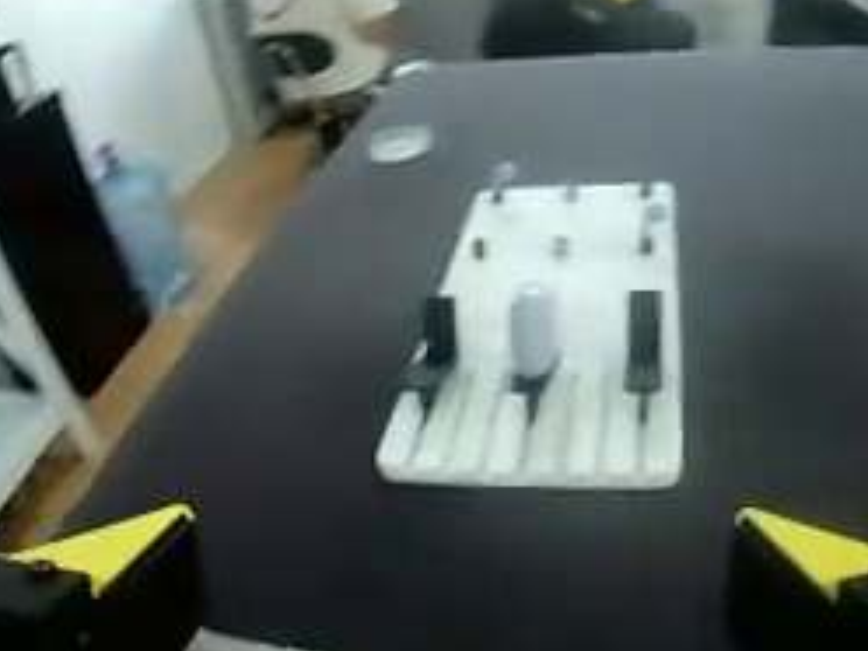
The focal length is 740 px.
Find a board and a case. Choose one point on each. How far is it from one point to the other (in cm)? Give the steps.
Board: at (575, 239), depth ~ 53.1 cm
Case: at (533, 327), depth ~ 39.4 cm
Difference across the image ~ 6.6 cm
Depth difference = 53.1 - 39.4 = 13.7 cm
Straight-line distance = sqrt(difference across the image**2 + depth difference**2) = sqrt(6.6**2 + 13.7**2) = 15.2 cm
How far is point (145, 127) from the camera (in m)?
2.329
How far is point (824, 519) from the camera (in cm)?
29.9
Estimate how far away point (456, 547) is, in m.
0.330
